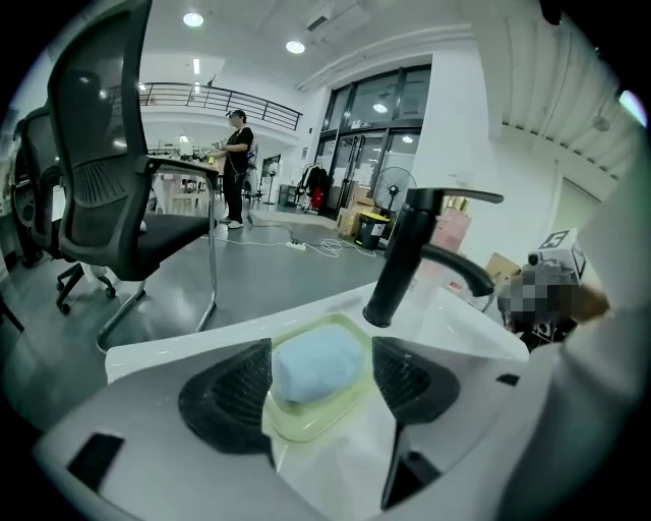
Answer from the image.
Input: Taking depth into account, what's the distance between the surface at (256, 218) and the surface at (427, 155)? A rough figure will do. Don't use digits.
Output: Three hundred thirty-two centimetres
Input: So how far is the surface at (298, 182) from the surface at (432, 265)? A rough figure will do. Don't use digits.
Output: Five hundred fifty-six centimetres
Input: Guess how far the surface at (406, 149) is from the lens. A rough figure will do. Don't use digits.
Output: Two hundred fifty-four centimetres
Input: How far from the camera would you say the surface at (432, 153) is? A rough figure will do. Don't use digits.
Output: One hundred ninety-nine centimetres
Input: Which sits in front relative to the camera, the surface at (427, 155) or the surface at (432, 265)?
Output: The surface at (432, 265)
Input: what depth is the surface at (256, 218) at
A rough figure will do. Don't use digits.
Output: Two hundred seventy-two centimetres
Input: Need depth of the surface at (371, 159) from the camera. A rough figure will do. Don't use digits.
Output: Three hundred sixteen centimetres
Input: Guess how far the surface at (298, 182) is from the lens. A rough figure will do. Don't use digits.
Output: Four hundred ninety-three centimetres
